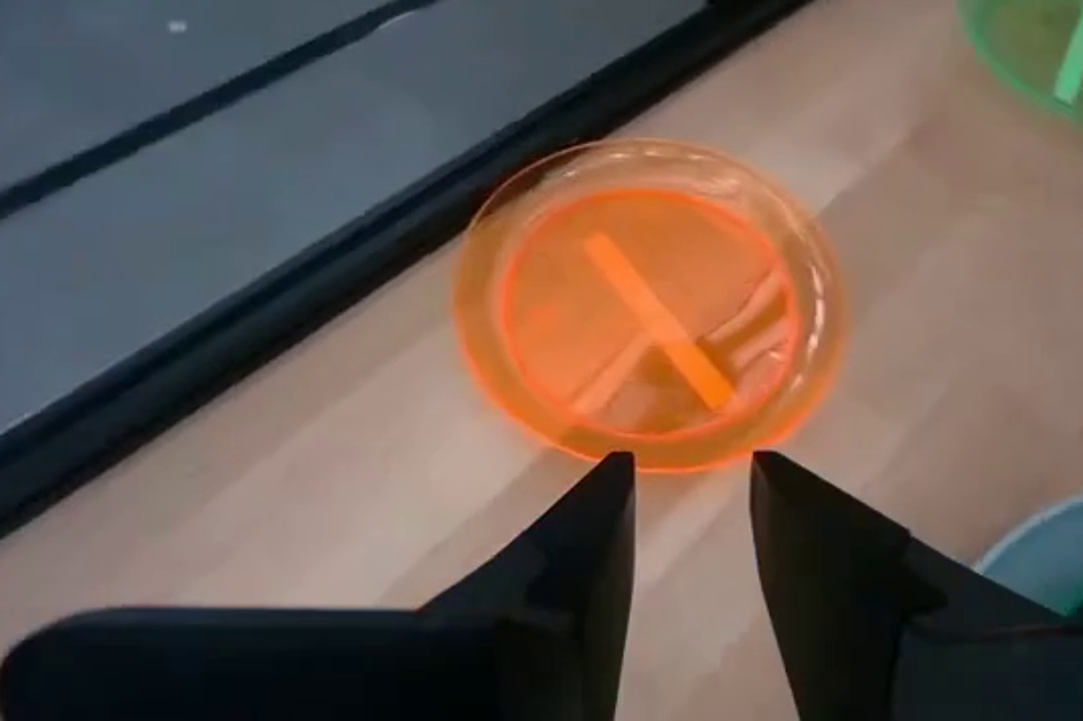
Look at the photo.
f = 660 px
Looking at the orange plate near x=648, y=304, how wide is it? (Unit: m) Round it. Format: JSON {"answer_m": 0.16}
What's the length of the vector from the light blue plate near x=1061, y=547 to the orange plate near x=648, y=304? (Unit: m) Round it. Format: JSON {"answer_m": 0.18}
